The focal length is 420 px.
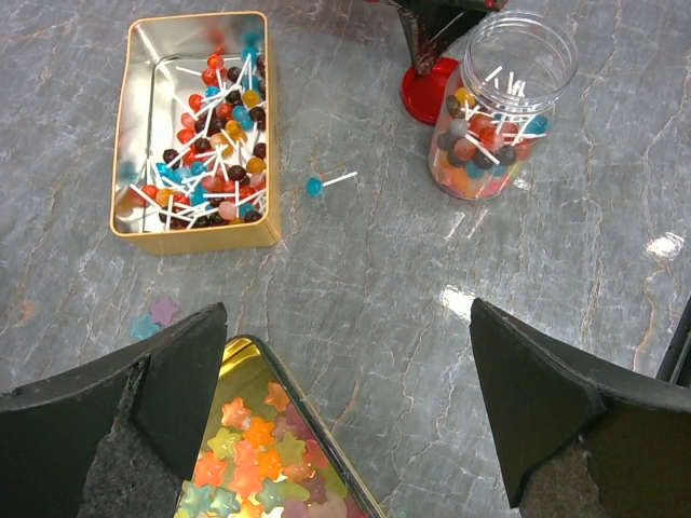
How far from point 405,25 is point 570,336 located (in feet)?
0.891

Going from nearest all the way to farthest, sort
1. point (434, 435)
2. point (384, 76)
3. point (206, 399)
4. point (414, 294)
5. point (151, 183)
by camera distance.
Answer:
point (206, 399) → point (434, 435) → point (414, 294) → point (151, 183) → point (384, 76)

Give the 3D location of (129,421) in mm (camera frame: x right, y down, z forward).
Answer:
(-45, 32, 85)

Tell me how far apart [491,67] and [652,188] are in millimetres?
201

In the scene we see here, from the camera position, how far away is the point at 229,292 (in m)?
0.333

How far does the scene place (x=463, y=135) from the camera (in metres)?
0.281

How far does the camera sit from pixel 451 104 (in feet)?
0.927

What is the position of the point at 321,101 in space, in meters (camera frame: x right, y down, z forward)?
(-0.027, -0.143, 0.379)

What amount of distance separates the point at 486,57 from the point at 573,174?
0.512 feet

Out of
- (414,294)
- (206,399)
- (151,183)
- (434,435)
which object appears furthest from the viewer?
(151,183)

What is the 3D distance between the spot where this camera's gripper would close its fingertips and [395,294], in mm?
183

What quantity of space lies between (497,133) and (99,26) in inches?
15.68

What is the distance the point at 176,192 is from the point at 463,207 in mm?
236

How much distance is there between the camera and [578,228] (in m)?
0.339

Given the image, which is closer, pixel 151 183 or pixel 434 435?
pixel 434 435

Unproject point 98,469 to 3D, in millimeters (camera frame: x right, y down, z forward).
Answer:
(-45, 37, 75)

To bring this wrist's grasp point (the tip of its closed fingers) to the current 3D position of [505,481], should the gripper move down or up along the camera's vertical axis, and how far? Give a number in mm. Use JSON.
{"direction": "down", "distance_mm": 43}

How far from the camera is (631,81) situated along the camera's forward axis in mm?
376

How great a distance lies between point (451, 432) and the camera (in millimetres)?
300

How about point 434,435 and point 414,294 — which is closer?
point 434,435

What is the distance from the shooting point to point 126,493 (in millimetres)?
84

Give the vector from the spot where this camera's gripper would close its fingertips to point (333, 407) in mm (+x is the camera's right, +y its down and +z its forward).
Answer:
(-12, 88, 158)

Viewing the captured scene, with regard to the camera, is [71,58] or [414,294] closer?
[414,294]

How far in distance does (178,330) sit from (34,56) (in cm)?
44.5

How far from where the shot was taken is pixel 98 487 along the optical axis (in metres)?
0.075

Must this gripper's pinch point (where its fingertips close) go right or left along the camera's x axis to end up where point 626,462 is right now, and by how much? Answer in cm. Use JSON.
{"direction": "right", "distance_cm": 4.4}

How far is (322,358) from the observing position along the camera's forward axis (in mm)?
317
